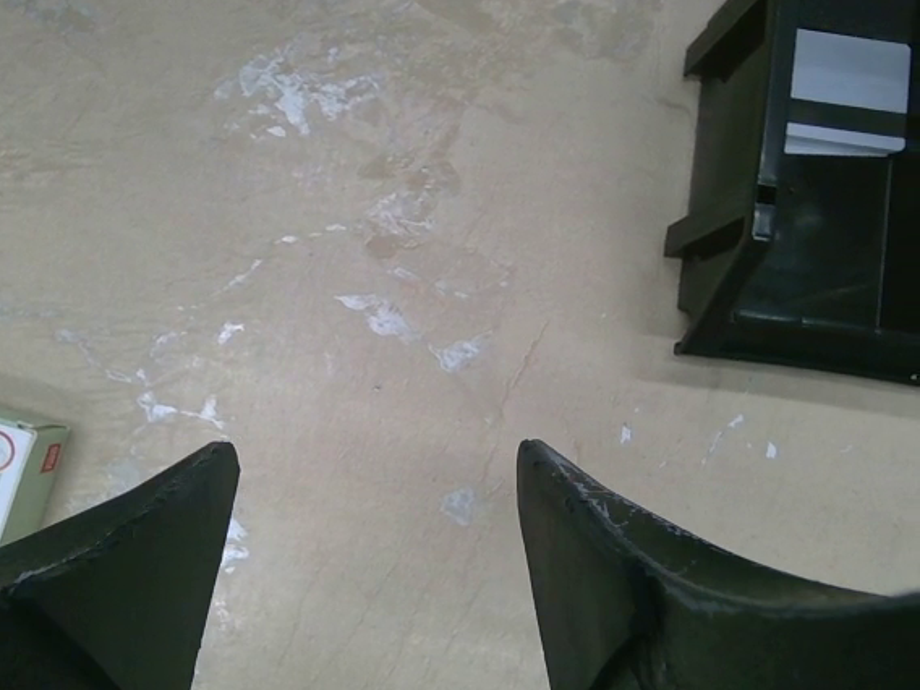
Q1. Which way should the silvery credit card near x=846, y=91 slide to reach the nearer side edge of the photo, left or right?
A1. right

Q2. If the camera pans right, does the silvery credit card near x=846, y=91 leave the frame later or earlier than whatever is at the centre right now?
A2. later

